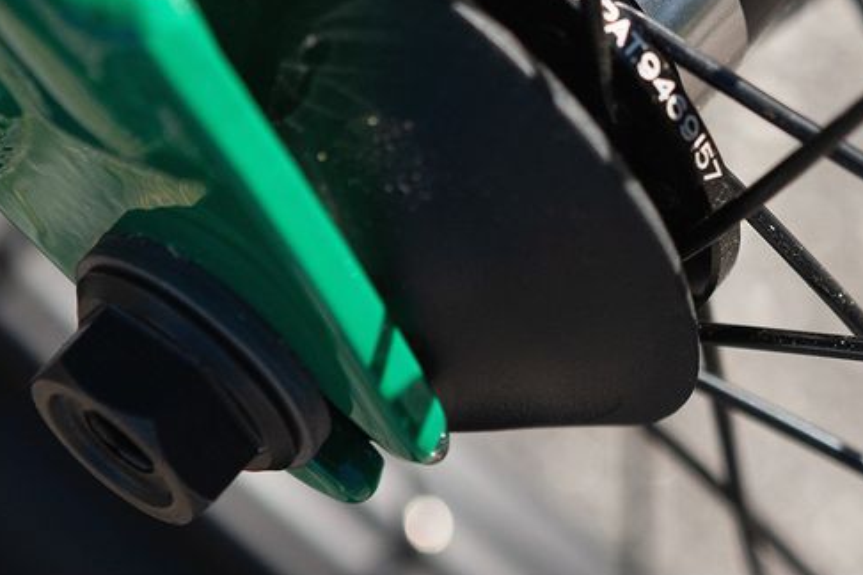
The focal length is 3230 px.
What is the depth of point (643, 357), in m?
0.32
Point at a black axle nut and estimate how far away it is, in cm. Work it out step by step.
Pixel: (171, 387)
Edges: (80, 318), (299, 464)
Apparent size = √((299 - 80)² + (464 - 318)²) = 263 px
Actual size ≈ 2.6 cm
Depth = focal length · actual size / apparent size = 3230 · 2.6 / 263 = 31.9 cm
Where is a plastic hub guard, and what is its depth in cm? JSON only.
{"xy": [441, 160], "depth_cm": 31.0}
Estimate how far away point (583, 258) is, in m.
0.31
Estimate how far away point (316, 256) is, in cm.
30.9
